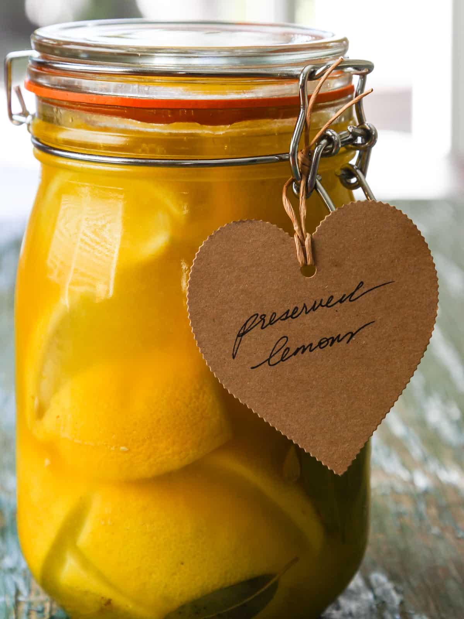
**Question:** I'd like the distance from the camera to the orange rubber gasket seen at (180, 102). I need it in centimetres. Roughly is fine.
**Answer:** 35 cm

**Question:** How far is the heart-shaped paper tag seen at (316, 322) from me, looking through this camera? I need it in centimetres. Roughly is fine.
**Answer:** 35 cm

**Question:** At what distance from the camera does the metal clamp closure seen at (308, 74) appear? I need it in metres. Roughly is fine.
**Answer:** 0.34 m

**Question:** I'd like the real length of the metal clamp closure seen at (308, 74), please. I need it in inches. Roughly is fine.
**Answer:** 4 in

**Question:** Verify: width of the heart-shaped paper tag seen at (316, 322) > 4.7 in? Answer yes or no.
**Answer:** No

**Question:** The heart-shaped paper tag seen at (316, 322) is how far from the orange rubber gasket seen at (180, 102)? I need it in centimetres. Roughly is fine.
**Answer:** 7 cm

